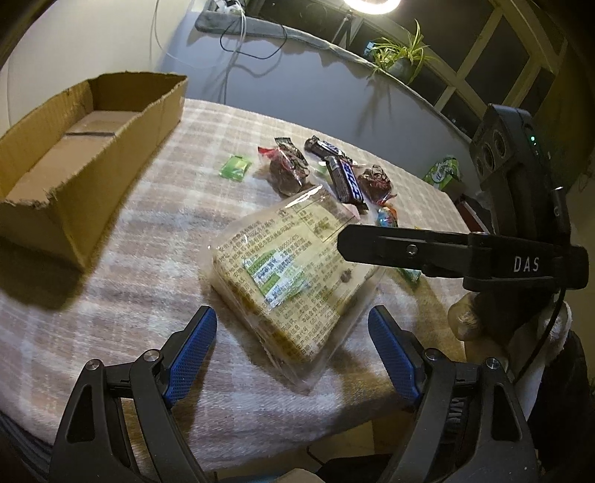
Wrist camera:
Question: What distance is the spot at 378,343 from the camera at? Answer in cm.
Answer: roughly 9.9 centimeters

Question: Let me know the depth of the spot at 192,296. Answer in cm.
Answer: roughly 12.5 centimeters

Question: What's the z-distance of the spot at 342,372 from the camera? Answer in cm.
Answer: roughly 13.0 centimeters

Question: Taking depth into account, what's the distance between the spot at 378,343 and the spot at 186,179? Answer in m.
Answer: roughly 0.195 meters

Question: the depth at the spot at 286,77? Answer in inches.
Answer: roughly 23.1 inches

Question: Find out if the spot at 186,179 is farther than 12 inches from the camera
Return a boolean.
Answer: false

